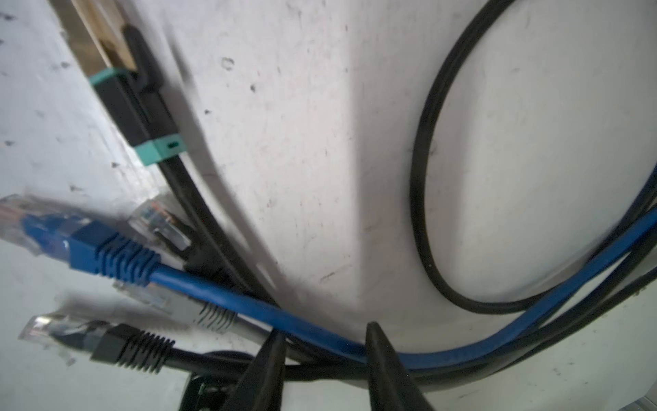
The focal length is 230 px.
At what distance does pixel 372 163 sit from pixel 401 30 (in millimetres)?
45

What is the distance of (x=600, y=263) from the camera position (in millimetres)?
161

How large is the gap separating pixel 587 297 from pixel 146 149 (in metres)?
0.24

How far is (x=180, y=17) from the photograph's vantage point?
0.07 meters

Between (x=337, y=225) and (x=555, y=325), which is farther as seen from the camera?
(x=555, y=325)

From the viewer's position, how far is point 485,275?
0.14 meters

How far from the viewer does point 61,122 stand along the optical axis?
0.07 m

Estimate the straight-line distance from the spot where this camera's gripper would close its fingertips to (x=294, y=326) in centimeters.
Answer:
1.3

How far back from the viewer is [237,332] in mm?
101

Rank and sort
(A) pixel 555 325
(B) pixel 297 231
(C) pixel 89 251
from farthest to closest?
(A) pixel 555 325 → (B) pixel 297 231 → (C) pixel 89 251

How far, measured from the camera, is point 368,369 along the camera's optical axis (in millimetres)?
89

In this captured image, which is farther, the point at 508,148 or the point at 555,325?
the point at 555,325

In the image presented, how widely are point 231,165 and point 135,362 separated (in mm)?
74

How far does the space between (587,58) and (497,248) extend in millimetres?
94

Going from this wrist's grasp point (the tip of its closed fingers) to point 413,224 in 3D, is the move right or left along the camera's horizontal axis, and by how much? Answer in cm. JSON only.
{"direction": "right", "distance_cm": 4.2}

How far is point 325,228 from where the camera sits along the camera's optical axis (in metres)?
0.10

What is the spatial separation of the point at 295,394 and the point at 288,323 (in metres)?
0.08

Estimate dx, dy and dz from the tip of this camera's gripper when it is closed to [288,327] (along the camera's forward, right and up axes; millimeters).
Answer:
(1, -15, 2)

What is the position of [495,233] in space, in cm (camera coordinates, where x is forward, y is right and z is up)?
(13.2, 9.6, -1.7)

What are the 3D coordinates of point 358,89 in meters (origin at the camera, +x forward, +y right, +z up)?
(0.084, 0.011, 0.038)

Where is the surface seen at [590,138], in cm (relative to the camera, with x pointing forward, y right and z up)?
(12.4, 14.2, 3.2)

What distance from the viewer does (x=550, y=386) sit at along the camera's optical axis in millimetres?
242

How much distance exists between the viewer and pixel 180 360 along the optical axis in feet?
0.29

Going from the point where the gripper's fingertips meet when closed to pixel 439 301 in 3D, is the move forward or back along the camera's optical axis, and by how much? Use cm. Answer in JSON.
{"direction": "forward", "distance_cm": 4.7}

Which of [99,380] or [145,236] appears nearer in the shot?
[145,236]

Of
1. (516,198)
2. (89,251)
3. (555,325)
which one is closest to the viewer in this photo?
(89,251)

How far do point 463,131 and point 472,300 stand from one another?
0.338ft
